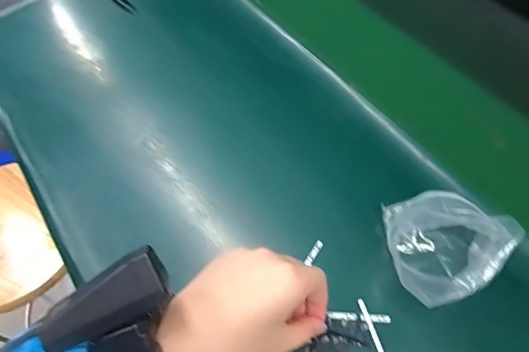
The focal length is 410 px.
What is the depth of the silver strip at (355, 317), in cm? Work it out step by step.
Endpoints: (327, 315), (391, 319)
Real span ~ 5.5 cm
Span in pixels = sqrt((391 - 327)**2 + (319 - 315)**2) = 64 px
Distance = focal length * real span / span in pixels = 410 * 5.5 / 64 = 35.2 cm
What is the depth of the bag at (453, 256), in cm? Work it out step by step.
Endpoints: (385, 235), (525, 235)
Real span ~ 11.8 cm
Span in pixels = 525 - 385 = 140 px
Distance = focal length * real span / span in pixels = 410 * 11.8 / 140 = 34.6 cm
